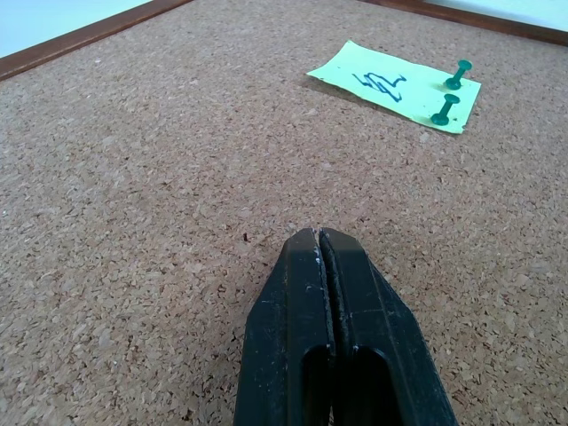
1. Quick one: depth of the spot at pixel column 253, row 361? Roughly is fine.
Roughly 6 cm.
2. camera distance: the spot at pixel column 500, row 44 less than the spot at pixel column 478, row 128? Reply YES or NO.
NO.
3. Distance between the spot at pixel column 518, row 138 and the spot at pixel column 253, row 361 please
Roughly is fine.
Roughly 15 cm.
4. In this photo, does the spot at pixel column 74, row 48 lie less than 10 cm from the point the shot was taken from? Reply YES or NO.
NO.
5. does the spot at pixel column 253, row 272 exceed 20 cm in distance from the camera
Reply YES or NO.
NO.
